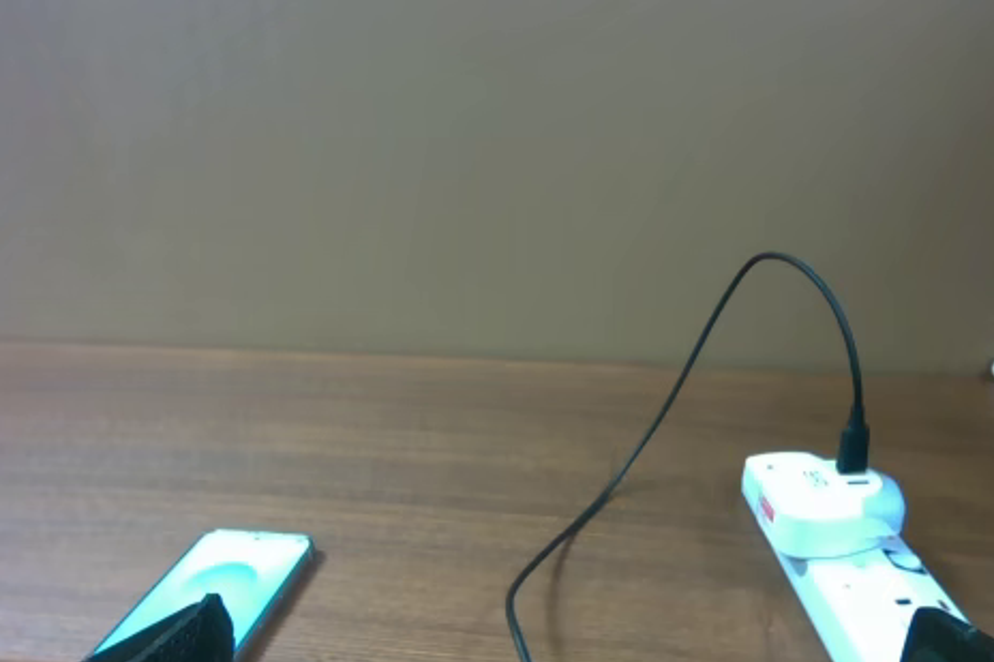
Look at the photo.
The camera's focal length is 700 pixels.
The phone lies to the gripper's left.
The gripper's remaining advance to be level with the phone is 225 millimeters.
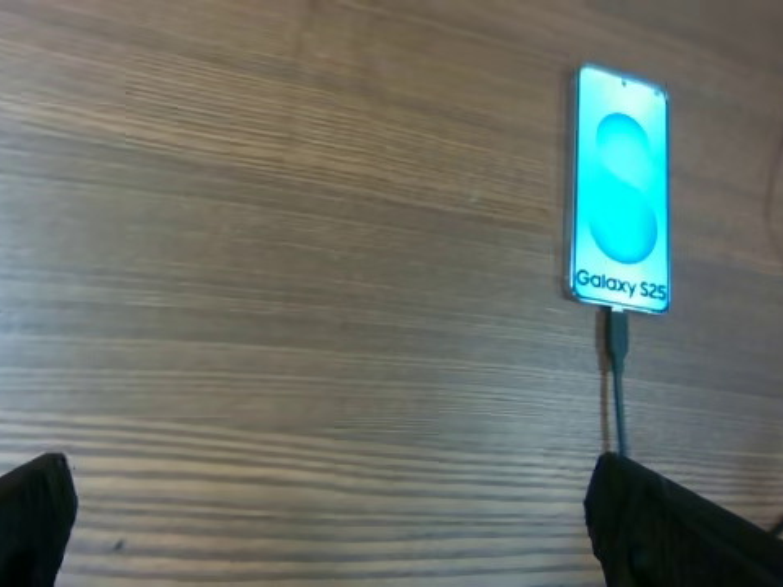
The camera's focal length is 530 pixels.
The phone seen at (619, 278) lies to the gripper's right.
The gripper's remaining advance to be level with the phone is 202 millimeters.
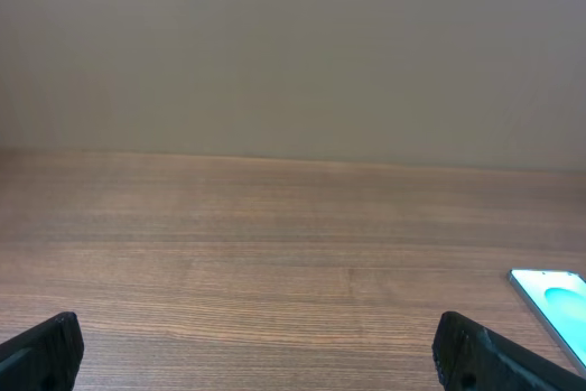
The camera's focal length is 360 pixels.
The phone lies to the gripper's right.
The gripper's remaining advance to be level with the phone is 174 millimeters.
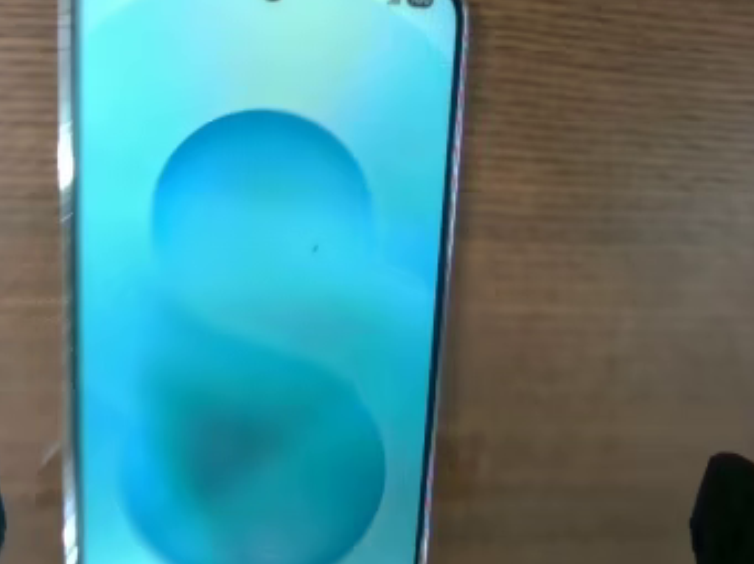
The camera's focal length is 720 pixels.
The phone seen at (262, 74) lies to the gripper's left.
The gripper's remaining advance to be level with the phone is 55 millimeters.
